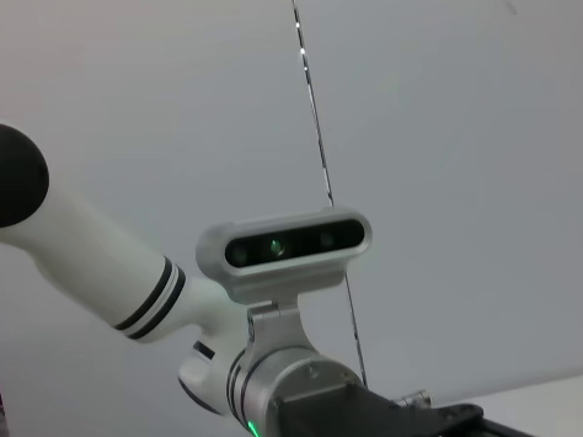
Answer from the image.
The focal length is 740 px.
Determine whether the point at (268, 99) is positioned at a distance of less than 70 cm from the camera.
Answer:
no
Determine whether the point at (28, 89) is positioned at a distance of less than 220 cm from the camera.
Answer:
yes
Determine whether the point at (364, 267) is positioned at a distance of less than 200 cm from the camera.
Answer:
yes
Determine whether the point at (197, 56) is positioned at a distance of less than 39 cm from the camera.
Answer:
no
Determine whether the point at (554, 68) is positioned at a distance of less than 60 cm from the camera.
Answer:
no
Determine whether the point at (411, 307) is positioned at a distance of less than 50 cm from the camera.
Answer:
no
